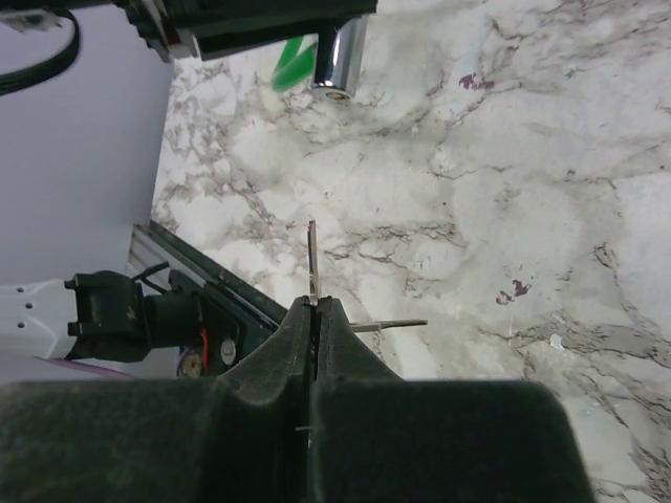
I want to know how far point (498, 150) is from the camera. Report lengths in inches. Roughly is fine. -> 10
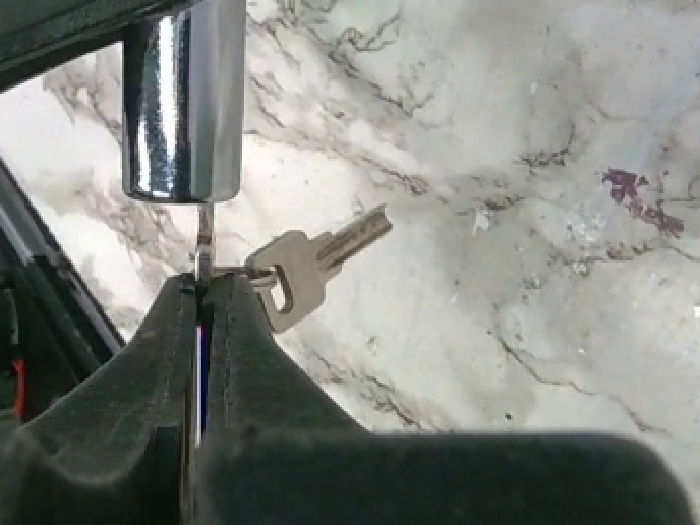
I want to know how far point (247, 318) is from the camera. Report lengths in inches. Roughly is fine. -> 5
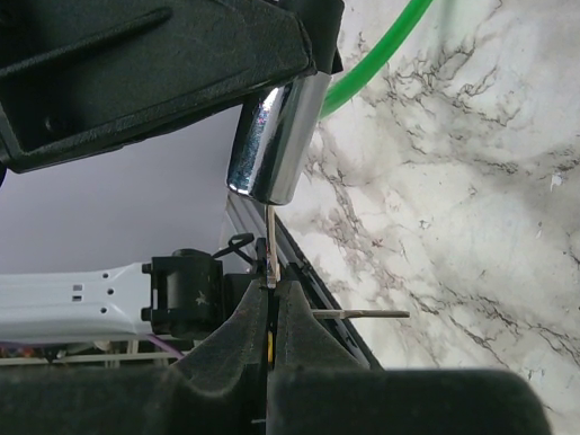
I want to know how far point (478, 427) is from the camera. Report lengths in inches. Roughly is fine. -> 1
